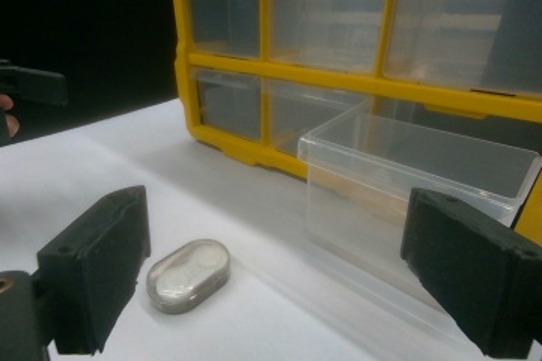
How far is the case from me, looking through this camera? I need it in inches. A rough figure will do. The camera is 9 inches from the case.
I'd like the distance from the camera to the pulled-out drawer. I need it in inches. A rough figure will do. Estimated at 6 inches.
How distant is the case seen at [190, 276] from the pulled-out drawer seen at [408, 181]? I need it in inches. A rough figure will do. Around 6 inches, point to point.
